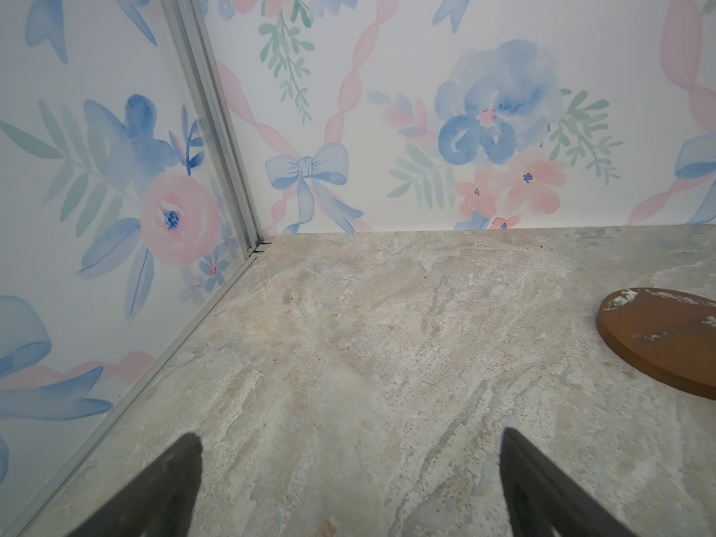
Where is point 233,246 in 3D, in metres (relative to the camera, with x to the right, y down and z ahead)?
(-0.220, -0.036, 0.522)

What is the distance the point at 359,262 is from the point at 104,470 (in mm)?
313

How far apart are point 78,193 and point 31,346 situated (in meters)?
0.136

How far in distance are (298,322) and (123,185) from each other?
245mm

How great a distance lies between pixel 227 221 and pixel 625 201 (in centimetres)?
59.8

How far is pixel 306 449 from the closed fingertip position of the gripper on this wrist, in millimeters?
139

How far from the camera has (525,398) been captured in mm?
224

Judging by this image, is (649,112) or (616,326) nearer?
(616,326)

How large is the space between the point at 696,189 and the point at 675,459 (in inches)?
15.71

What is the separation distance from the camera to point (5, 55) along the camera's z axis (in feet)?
0.758

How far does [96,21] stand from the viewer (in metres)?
0.302

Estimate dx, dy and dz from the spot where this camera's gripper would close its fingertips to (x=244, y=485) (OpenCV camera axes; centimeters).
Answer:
(-7.1, 8.1, 10.1)

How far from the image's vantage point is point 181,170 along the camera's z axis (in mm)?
412

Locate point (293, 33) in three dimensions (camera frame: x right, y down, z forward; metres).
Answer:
(-0.088, -0.296, 0.409)

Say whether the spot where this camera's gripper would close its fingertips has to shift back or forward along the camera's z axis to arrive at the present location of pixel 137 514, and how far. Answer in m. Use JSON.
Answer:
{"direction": "back", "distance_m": 0.029}

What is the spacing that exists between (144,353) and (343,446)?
28.1cm

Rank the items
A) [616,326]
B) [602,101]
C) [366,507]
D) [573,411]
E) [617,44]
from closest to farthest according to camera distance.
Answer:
1. [366,507]
2. [573,411]
3. [616,326]
4. [617,44]
5. [602,101]

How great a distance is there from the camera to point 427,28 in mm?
388

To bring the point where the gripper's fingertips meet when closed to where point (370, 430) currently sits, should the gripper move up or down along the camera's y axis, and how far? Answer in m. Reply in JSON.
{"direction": "down", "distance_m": 0.057}

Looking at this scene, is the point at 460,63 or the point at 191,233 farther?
the point at 191,233

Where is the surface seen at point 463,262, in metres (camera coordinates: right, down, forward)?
(0.131, -0.006, 0.386)

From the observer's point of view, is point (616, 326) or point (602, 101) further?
point (602, 101)

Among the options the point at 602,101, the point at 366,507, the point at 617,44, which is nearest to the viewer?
the point at 366,507

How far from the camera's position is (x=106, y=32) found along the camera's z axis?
312 millimetres

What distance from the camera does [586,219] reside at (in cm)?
45.5

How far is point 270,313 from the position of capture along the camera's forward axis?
34.2cm

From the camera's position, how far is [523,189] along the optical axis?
1.486 feet
